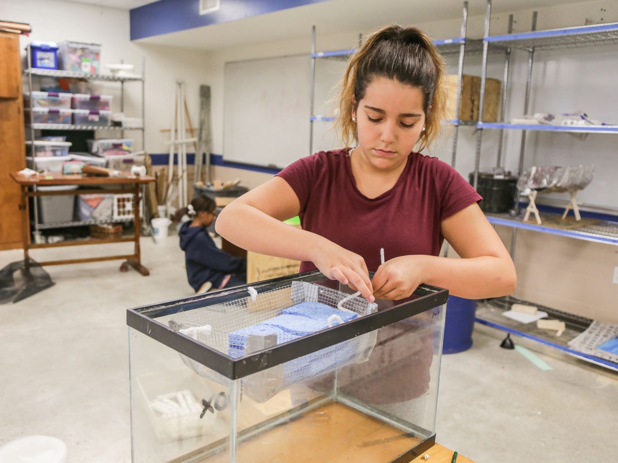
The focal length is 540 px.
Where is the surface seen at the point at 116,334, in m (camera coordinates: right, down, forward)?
(-1.28, 0.69, 3.57)

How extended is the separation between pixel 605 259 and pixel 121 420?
3.18 meters

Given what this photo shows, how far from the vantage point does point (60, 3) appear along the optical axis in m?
6.04

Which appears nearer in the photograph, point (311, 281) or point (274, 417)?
point (274, 417)

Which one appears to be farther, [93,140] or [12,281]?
[93,140]

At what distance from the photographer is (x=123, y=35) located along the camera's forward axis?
6.64 metres

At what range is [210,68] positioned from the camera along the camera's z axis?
7470 mm

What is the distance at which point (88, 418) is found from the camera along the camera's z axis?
2.59 metres

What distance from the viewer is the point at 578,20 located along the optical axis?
11.9 ft

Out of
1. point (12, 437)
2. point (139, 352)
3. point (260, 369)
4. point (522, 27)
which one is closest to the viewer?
point (260, 369)

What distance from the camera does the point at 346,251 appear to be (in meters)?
1.02

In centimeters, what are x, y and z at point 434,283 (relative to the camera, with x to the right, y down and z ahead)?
(24, 10, 105)

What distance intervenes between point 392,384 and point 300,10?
3971mm

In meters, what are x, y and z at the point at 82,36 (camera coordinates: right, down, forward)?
(-2.65, -2.29, 6.28)

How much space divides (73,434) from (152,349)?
77.3 inches

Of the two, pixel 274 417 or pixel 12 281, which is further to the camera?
pixel 12 281

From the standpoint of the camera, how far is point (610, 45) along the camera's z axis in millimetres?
3496

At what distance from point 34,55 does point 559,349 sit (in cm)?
548

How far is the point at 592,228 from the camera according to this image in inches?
132

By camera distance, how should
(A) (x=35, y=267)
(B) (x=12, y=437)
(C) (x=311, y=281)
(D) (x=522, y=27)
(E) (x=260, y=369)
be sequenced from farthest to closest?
(A) (x=35, y=267) → (D) (x=522, y=27) → (B) (x=12, y=437) → (C) (x=311, y=281) → (E) (x=260, y=369)

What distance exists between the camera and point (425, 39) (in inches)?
43.5

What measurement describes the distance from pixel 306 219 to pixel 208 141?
21.4ft

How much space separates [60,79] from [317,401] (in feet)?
19.3
